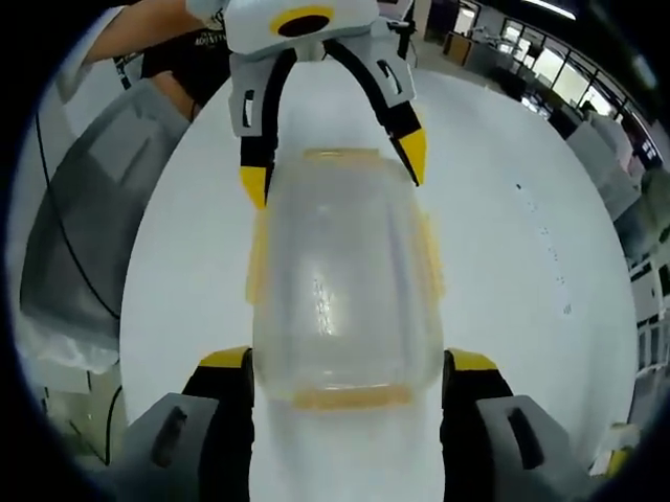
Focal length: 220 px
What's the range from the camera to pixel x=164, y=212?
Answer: 0.22 metres.
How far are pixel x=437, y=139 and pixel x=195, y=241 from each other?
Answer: Roughly 0.36 metres in a straight line.
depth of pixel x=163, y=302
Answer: Its depth is about 0.18 metres.
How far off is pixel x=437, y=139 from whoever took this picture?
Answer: Looks like 0.29 metres.
